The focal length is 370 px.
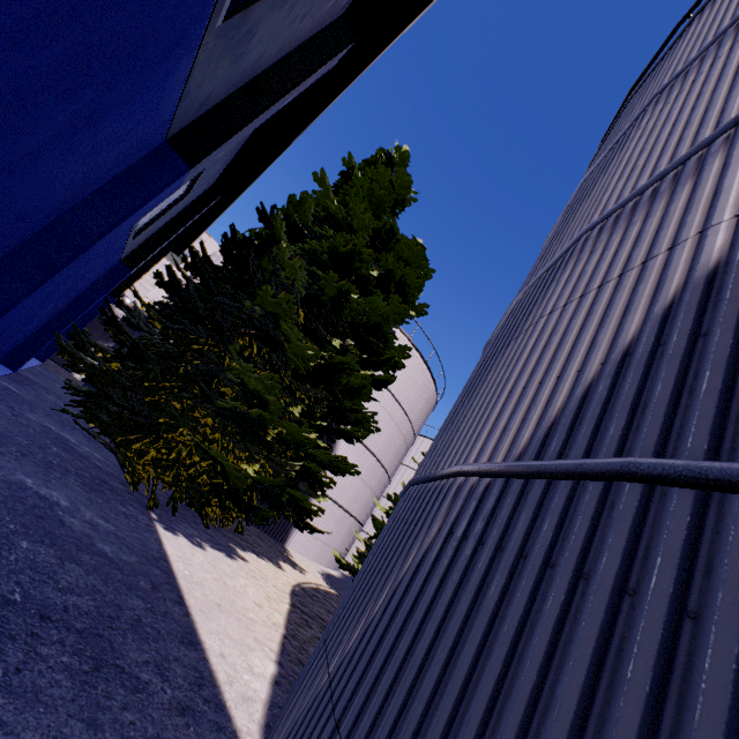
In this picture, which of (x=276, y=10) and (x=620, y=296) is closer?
(x=620, y=296)

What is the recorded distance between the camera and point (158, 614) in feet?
14.1

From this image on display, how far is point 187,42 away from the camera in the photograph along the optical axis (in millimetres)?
3752

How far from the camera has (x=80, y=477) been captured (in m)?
6.97

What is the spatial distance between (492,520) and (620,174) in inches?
176

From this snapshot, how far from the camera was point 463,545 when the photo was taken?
7.65 ft

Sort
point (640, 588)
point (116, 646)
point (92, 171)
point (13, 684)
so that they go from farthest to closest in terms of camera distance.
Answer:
point (92, 171)
point (116, 646)
point (13, 684)
point (640, 588)

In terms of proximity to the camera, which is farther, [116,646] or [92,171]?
[92,171]

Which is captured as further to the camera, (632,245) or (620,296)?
(632,245)

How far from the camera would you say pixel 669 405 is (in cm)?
171

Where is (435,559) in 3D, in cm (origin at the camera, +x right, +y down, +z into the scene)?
(45, 128, 250)

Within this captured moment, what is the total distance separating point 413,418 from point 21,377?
17.7 m

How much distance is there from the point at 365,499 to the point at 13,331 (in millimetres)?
16226

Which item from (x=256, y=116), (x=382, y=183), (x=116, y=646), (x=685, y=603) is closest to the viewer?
(x=685, y=603)

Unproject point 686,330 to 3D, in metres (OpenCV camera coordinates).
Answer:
(1.64, -0.20, 1.91)

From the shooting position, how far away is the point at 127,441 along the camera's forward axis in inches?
315

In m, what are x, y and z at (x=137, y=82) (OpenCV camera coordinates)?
(-2.31, -2.86, 3.68)

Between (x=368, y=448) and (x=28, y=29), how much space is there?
18.4 meters

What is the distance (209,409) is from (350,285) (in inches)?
191

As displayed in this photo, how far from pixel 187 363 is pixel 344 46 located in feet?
25.1

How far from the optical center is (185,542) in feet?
24.7

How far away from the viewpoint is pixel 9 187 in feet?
11.5

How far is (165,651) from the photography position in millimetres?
3748
